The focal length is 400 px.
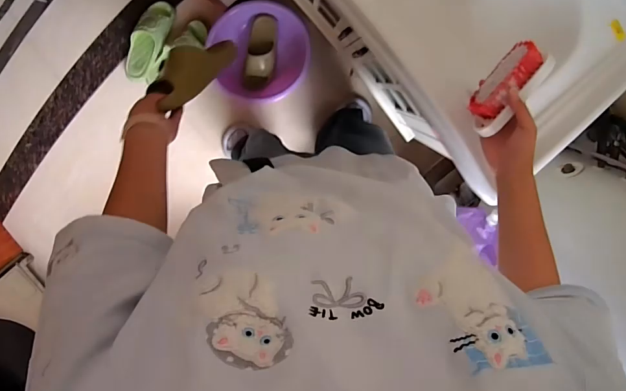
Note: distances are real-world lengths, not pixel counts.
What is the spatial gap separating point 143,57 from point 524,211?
1.191 m

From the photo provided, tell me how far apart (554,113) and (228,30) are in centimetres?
91.4

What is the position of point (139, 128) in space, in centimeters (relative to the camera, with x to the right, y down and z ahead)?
(-21.7, -8.6, 45.8)

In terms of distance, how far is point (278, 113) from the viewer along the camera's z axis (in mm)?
1228

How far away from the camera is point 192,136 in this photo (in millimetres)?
1337

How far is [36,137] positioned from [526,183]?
1.588 m

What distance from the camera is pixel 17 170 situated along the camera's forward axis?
51.00 inches

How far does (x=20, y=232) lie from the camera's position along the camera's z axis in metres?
1.377

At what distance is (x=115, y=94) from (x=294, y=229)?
47.34 inches

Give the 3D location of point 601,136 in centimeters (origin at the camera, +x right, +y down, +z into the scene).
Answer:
(62.6, -13.6, 69.0)

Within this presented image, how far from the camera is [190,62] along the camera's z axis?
57.0 centimetres

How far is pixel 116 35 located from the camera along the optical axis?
45.61 inches

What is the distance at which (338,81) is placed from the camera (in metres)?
1.237

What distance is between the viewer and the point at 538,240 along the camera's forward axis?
0.400 m

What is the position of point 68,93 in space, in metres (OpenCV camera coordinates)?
(-0.894, -0.383, 1.219)

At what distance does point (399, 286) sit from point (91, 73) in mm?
1364

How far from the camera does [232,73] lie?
113.1cm
